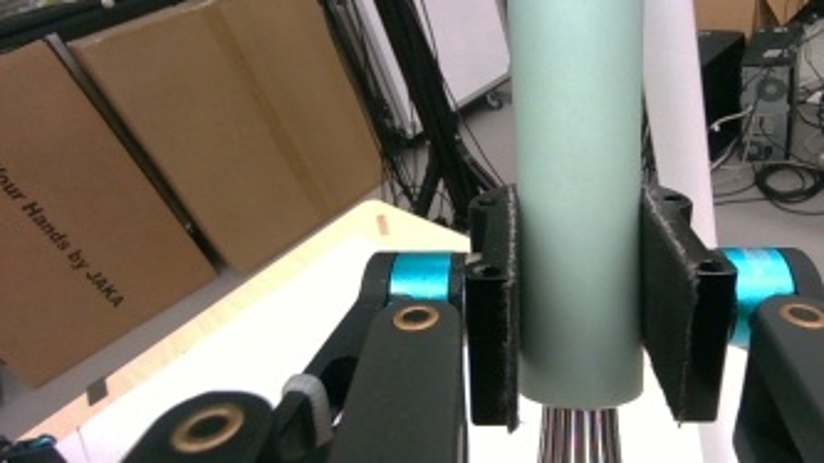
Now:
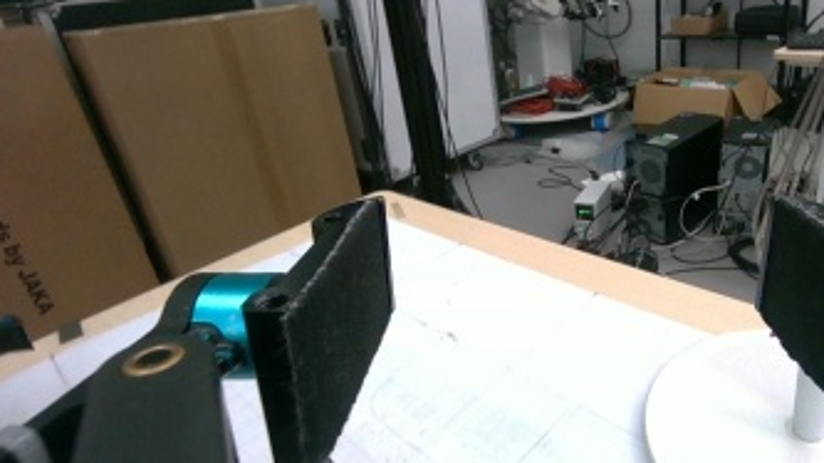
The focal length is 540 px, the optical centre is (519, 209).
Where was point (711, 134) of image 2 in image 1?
[729, 58]
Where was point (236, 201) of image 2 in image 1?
[263, 181]
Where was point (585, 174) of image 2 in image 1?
hidden
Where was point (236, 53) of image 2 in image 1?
[232, 35]
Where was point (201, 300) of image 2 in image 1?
on the gripper
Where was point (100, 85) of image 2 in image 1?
[110, 92]
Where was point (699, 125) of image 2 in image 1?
[717, 45]
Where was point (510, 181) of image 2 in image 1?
hidden
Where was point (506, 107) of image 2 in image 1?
hidden
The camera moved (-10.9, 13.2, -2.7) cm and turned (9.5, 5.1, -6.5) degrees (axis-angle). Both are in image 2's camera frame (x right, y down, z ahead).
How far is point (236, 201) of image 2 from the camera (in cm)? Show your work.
In image 1: (263, 181)
Lens distortion: small
Without the rotation = (263, 181) rotated by (-9.5, -5.1, 6.5) degrees = (201, 238)
Shift in y = 238 - 201 = 37 px
Pixels from centre = 238 - 209 = 29 px
Depth = (focal length × move down - pixels from centre × move ahead) / shift = (540 × 13.2 - 29 × (-2.7)) / 37 = (7128 - (-78.3)) / 37 = 7206.3 / 37 = 194.8 cm
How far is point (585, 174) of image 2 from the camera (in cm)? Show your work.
In image 1: hidden, so can't triangulate
Depth ≈ 257.2 cm
